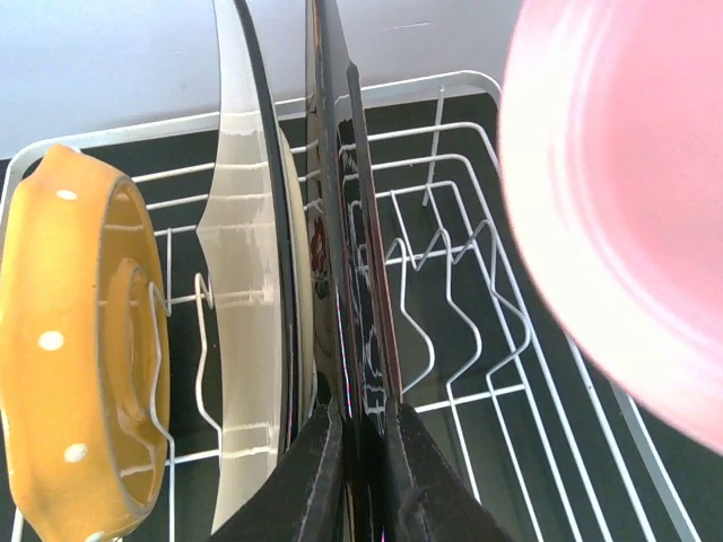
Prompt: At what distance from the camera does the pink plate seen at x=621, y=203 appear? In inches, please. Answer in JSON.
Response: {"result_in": 5.5}

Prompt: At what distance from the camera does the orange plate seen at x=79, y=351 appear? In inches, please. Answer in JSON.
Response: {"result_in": 5.7}

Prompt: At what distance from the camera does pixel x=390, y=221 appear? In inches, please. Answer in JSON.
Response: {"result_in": 14.5}

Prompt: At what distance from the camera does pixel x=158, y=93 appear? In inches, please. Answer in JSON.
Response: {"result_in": 15.2}

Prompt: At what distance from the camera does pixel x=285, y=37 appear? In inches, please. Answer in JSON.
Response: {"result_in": 14.3}

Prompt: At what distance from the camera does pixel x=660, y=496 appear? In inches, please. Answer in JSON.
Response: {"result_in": 10.9}

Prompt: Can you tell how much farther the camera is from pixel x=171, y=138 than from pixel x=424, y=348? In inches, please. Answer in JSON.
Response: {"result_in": 3.9}

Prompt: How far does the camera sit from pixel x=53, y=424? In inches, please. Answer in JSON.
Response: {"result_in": 5.6}

